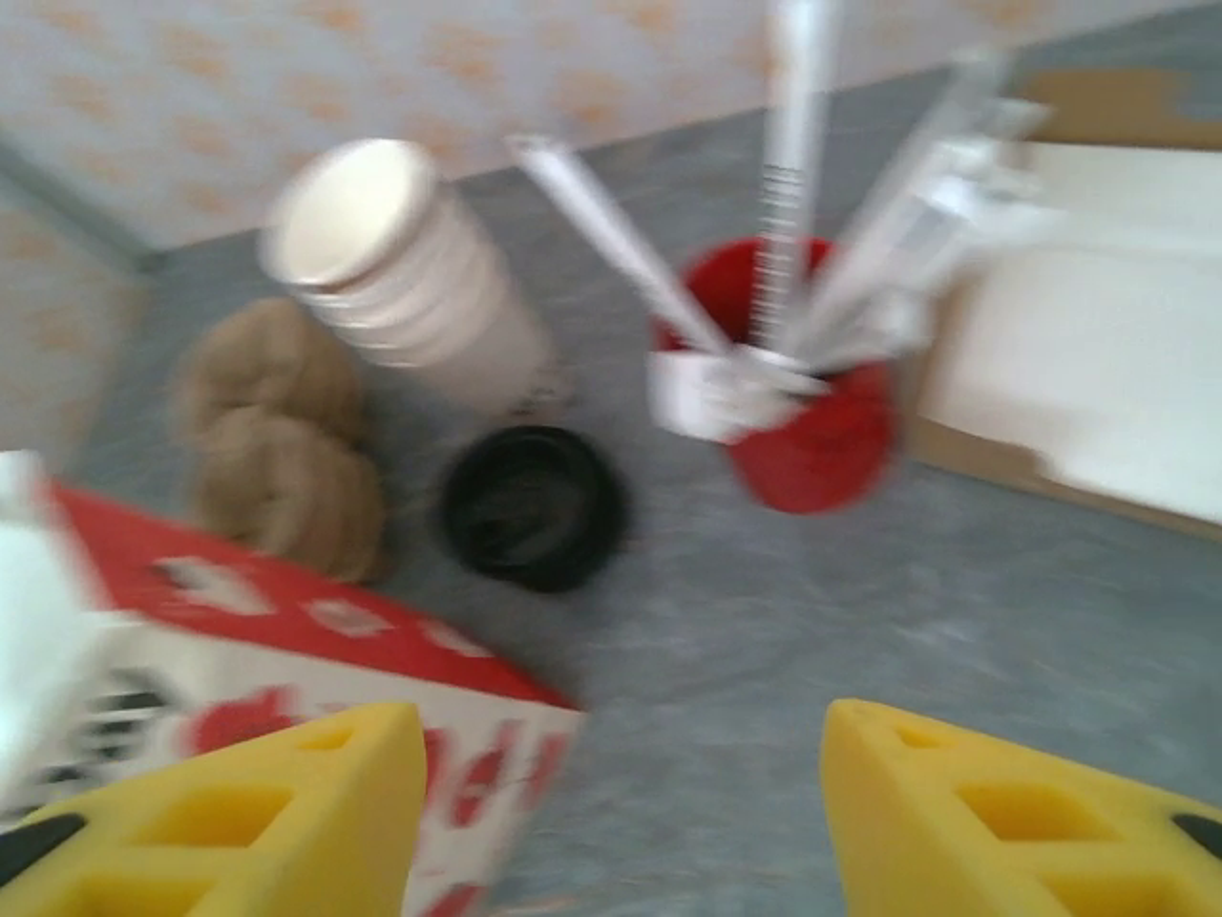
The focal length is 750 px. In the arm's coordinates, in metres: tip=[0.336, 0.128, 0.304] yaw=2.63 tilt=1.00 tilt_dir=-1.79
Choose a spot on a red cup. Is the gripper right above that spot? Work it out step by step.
Red cup: pixel (812, 430)
Where the gripper would land: (888, 813)
Gap right in the picture ≈ 0.004 m
Gap up in the picture ≈ 0.138 m
Picture right, in the arm's axes = (cos(yaw), sin(yaw)) = (cos(2.63), sin(2.63)) = (-0.872, 0.490)
Picture up, in the arm's axes = (-sin(yaw), cos(yaw)) = (-0.490, -0.872)
Move = gap right × picture right + gap up × picture up = 0.004 × (-0.872, 0.490) + 0.138 × (-0.490, -0.872) = (-0.071, -0.118) m
New position = tip + move = (0.336, 0.128) + (-0.071, -0.118) = (0.265, 0.010) m
Distance to move = √((-0.071)² + (-0.118)²) = 0.138 m
Lined up (within 0.02 m)? 0.138 ≥ 0.02, so no
